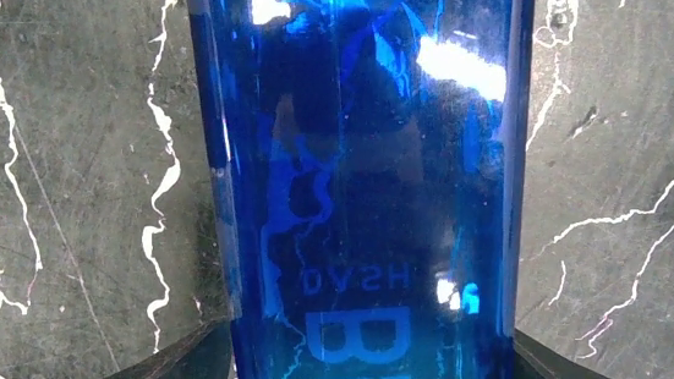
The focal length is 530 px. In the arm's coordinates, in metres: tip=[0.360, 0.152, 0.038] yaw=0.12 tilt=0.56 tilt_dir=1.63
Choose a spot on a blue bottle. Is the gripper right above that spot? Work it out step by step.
Blue bottle: at (361, 58)
Going straight down, the gripper lands at: (353, 329)
Error right in the picture ≈ 0.001 m
Error up in the picture ≈ 0.070 m
Picture right, in the arm's axes = (cos(yaw), sin(yaw)) = (cos(0.12), sin(0.12)) = (0.993, 0.120)
Picture up, in the arm's axes = (-sin(yaw), cos(yaw)) = (-0.120, 0.993)
Move = error right × picture right + error up × picture up = 0.001 × (0.993, 0.120) + 0.070 × (-0.120, 0.993) = (-0.007, 0.070) m
New position = tip + move = (0.360, 0.152) + (-0.007, 0.070) = (0.353, 0.222) m
Distance to move = √((-0.007)² + 0.070²) = 0.070 m
Lined up (within 0.02 m)? 0.070 ≥ 0.02, so no
